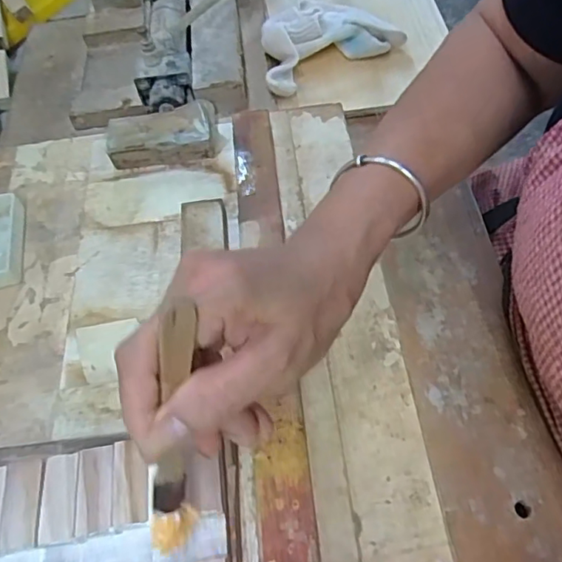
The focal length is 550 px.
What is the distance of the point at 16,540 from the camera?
27.8 cm

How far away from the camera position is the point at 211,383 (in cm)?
21.3

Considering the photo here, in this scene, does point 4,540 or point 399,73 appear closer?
point 4,540

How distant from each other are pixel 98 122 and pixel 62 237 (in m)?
0.118

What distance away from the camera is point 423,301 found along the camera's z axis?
384 millimetres

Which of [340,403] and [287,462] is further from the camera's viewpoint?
[340,403]

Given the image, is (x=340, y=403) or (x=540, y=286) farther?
(x=340, y=403)

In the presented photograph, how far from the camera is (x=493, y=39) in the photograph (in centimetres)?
29.4

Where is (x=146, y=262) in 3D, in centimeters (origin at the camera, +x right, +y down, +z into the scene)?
(-9.3, -1.4, 38.5)

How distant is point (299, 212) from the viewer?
0.400 m

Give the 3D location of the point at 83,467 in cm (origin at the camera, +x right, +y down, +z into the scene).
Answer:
(-9.9, 9.2, 28.8)

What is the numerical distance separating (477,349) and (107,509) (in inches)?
9.37

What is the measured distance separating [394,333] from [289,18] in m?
0.307

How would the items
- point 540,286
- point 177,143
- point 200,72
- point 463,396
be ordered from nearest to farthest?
point 540,286
point 463,396
point 177,143
point 200,72

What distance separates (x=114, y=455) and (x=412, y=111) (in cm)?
24.0

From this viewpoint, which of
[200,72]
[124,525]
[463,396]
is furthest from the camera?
[200,72]

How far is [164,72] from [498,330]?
320 millimetres

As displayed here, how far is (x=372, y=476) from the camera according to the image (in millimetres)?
311

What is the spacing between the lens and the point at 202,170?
420 millimetres

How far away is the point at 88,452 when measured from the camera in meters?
0.291

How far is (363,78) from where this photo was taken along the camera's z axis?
48.6 centimetres

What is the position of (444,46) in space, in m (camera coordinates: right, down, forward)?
(0.098, -0.140, 0.316)

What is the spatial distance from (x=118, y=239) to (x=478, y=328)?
25.7 cm
